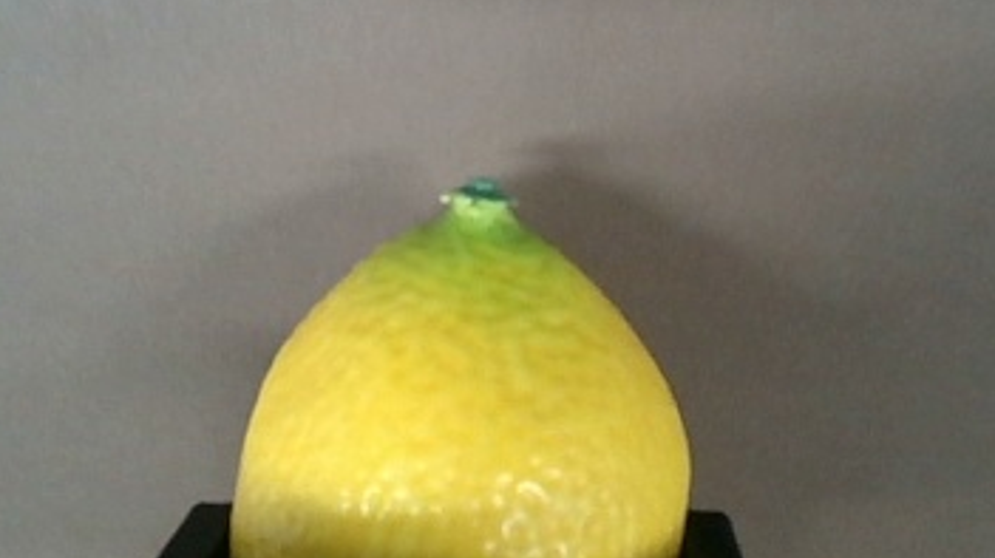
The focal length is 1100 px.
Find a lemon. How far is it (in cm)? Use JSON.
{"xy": [466, 477], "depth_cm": 12.6}
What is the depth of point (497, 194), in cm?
16.0
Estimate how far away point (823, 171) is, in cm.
18.0
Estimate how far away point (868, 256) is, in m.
0.184
